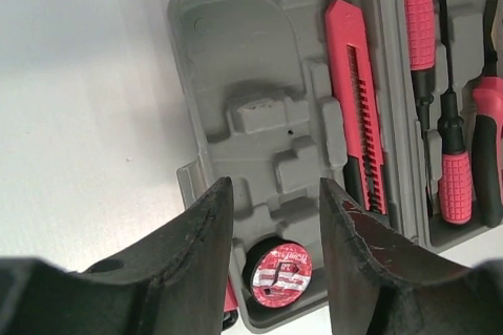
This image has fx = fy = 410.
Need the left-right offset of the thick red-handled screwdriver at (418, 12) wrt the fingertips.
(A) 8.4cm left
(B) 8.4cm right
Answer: B
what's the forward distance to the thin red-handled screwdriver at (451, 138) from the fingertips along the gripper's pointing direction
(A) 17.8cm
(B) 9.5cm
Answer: B
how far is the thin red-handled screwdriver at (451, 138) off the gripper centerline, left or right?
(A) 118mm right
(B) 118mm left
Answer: A
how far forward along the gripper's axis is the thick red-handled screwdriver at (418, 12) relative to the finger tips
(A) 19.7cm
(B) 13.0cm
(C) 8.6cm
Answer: B
